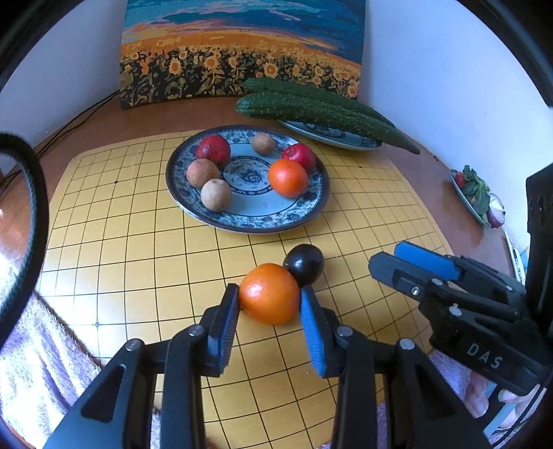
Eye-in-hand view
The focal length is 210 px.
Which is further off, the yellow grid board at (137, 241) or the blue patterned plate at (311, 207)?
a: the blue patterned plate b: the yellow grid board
a

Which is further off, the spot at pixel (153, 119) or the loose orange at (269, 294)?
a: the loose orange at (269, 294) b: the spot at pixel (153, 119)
b

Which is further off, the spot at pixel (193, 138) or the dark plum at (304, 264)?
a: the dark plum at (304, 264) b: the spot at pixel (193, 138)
b

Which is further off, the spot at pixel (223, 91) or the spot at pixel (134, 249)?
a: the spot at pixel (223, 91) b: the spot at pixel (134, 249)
a

